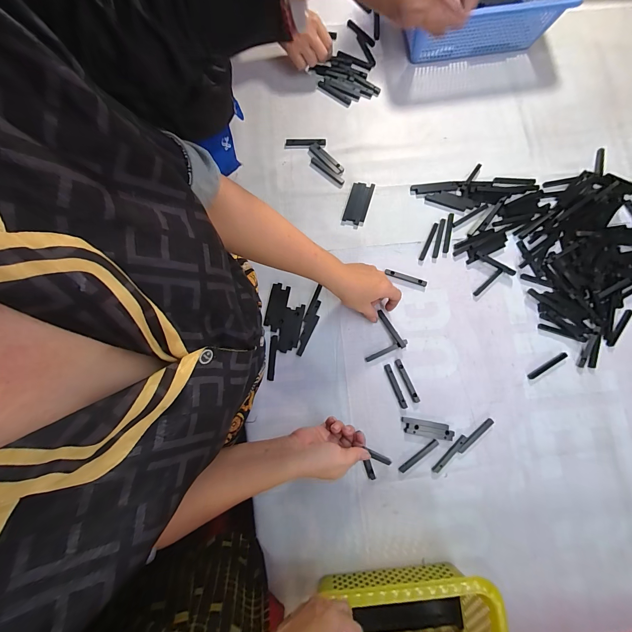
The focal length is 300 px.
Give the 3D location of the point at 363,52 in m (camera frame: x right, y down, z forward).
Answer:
(0.098, -0.549, 0.633)

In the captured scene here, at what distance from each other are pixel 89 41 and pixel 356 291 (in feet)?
1.18

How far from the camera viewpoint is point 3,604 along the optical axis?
15.9cm

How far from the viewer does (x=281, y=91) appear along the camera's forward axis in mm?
619

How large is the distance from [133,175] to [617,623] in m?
0.82

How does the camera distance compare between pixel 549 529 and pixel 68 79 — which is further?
pixel 549 529

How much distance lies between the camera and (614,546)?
468 mm

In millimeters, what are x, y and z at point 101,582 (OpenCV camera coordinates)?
(-131, 163, 185)

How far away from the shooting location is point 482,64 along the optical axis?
0.63 m

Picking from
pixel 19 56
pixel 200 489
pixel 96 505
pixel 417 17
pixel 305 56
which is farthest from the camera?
pixel 305 56

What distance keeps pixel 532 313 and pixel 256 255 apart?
483 mm

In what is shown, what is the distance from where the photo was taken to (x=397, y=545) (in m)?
0.47

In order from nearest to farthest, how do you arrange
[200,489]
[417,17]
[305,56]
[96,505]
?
1. [96,505]
2. [417,17]
3. [200,489]
4. [305,56]

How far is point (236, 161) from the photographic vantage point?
19.83 inches

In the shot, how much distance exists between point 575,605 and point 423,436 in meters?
0.31

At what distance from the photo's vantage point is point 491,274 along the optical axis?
0.55 m

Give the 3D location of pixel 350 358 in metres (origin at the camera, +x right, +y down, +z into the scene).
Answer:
(0.059, 0.073, 0.521)

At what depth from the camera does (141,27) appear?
233 millimetres

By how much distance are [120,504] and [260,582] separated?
0.34 meters

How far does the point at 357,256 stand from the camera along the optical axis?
21.76 inches

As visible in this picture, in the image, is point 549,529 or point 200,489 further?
point 549,529

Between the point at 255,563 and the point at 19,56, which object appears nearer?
the point at 19,56

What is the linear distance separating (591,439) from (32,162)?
0.75m
